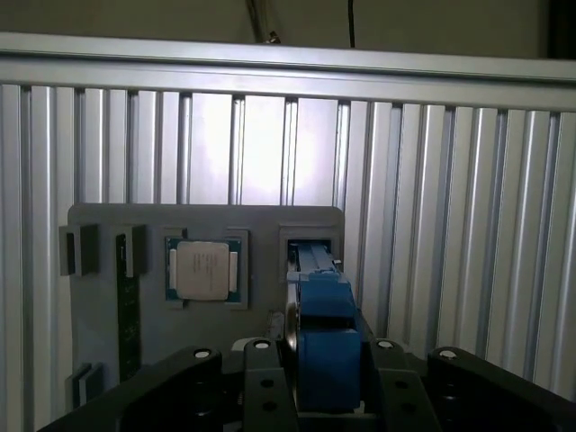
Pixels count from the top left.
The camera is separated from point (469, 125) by 264 millimeters.
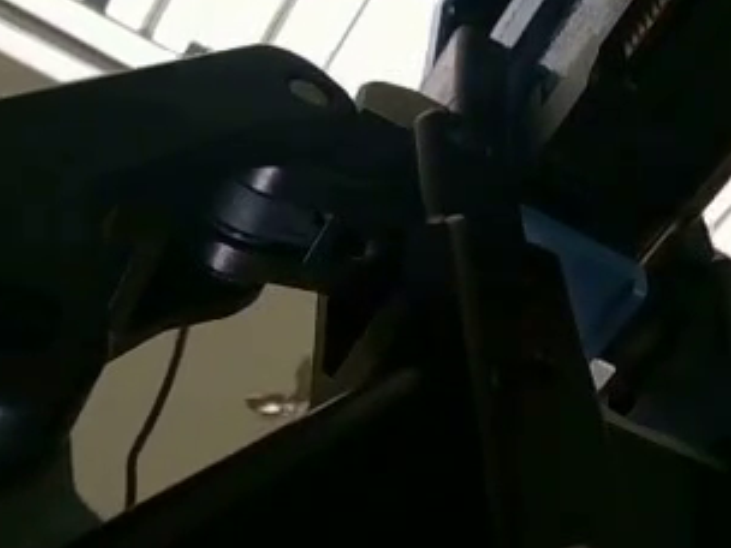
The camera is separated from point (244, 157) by 100 millimeters.
